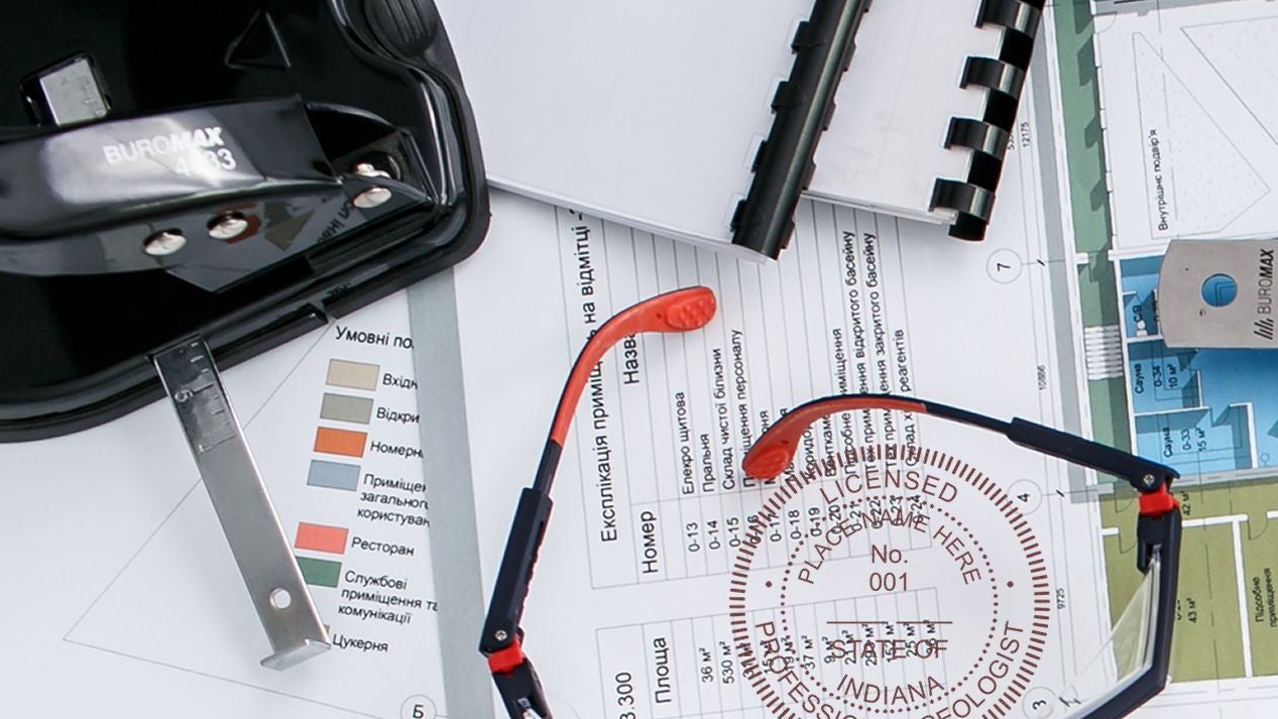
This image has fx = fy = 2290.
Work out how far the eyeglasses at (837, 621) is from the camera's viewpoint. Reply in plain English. The eyeglasses at (837, 621) lies at roughly 0.489 m from the camera.
